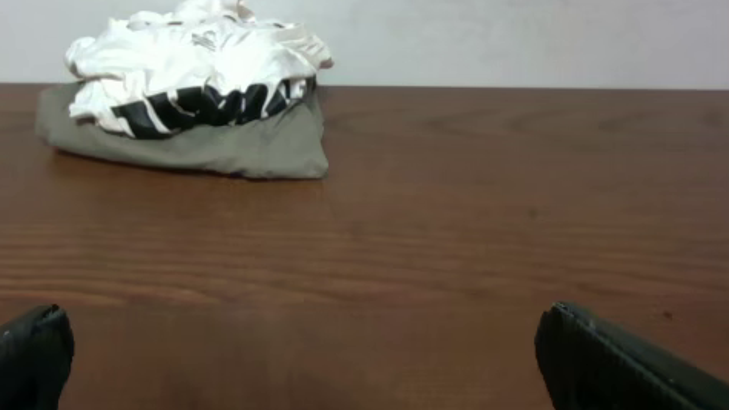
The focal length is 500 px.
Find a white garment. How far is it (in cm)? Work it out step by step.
Pixel: (203, 45)
Endpoints: (81, 88), (313, 34)
Apparent size = √((313 − 81)² + (88 − 34)²) = 238 px
True size ≈ 23.6 cm
Depth = focal length × true size ÷ apparent size = 500 × 23.6 ÷ 238 = 49.6 cm
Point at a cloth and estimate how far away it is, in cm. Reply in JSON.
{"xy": [267, 149], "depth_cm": 43.5}
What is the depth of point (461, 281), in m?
0.342
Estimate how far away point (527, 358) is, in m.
0.290
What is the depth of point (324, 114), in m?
0.549
